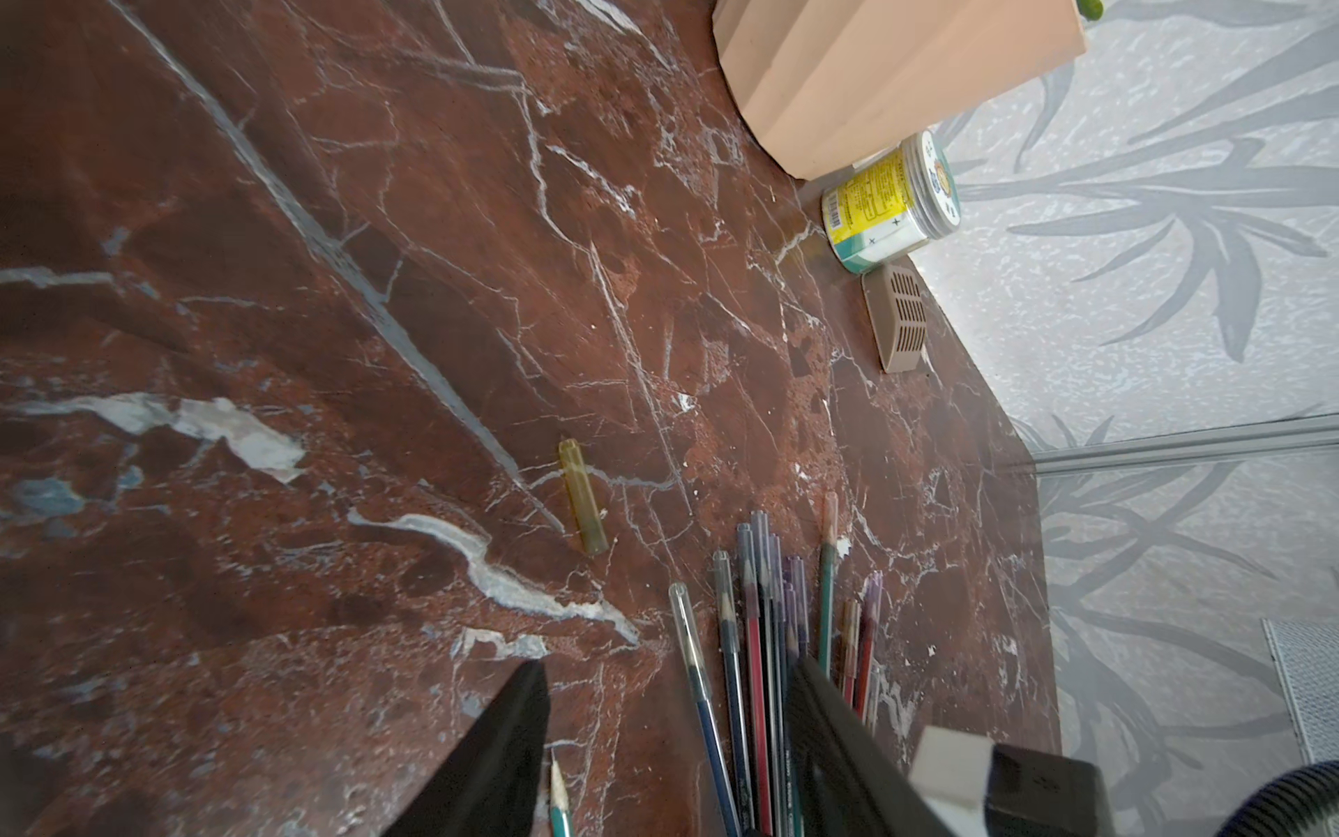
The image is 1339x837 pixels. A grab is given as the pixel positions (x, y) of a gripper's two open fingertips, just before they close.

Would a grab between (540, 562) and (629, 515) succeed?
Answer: Yes

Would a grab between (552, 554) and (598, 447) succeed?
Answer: No

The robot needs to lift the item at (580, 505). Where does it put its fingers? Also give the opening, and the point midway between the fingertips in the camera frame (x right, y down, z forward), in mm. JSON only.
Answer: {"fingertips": [[545, 510], [605, 486]], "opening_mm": 31, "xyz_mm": [-38, 33, 202]}

